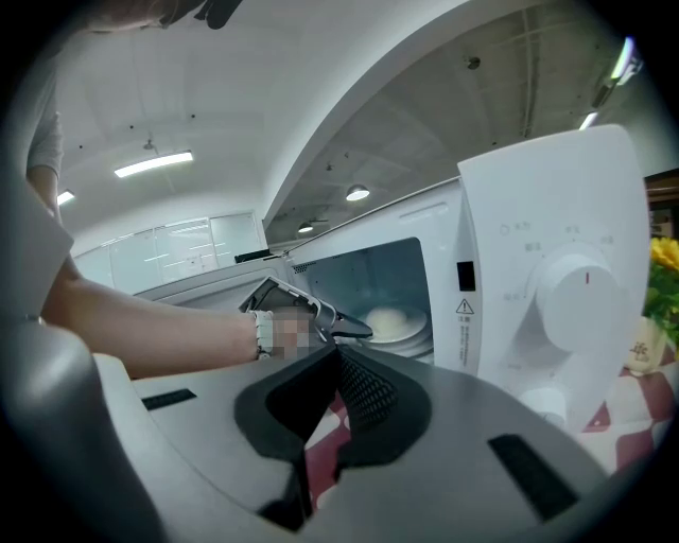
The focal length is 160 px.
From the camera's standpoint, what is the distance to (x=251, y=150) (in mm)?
2484

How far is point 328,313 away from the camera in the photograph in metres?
0.196

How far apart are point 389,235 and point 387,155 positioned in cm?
421.6

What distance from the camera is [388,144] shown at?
9.350ft

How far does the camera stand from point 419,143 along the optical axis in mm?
2823

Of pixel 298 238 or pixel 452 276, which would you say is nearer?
pixel 452 276

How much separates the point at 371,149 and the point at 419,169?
71.94 inches

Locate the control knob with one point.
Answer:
(577, 293)

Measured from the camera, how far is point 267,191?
2629 mm

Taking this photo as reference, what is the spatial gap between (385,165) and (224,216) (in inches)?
156.64

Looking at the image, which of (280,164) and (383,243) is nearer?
(383,243)

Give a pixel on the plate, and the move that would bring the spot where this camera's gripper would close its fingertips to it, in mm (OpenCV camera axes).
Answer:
(402, 327), offset (122, 51, 168)

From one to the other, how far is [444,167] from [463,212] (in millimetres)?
5439

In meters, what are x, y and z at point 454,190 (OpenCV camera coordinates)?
(0.079, -0.056, 0.090)

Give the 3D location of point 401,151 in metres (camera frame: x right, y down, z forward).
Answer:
(1.426, -2.774, 3.084)

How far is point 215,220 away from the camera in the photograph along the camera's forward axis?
2636 mm

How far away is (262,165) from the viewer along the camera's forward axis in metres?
2.581

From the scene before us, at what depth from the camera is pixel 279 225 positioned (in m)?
4.960

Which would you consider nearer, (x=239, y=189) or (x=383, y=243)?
(x=383, y=243)
